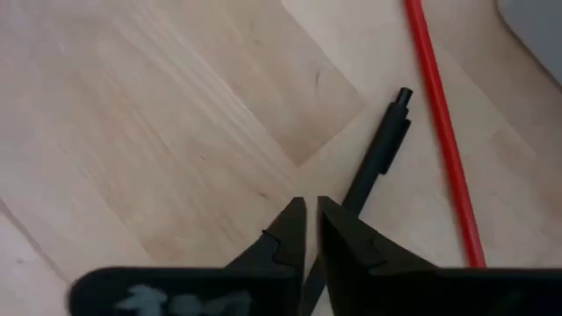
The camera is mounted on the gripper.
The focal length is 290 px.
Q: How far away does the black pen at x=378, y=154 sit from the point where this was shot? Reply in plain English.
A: The black pen at x=378, y=154 appears at a camera distance of 14.3 centimeters.
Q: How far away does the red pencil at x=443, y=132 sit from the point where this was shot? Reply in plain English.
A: The red pencil at x=443, y=132 appears at a camera distance of 14.3 centimeters.
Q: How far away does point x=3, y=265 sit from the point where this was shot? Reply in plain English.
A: Point x=3, y=265 appears at a camera distance of 16.3 centimeters.
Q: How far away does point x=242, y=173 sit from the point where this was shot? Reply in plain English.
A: Point x=242, y=173 appears at a camera distance of 15.2 centimeters.
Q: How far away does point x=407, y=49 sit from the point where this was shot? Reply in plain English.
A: Point x=407, y=49 appears at a camera distance of 14.4 centimeters.
